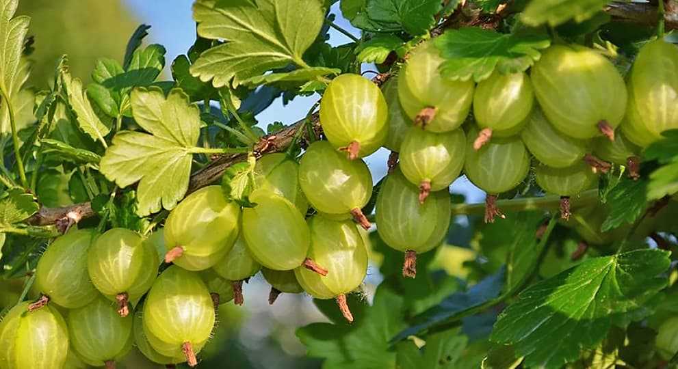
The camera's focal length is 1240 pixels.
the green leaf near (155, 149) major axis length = 3 cm
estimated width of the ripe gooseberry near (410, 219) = 2 cm
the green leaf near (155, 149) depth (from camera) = 33 cm
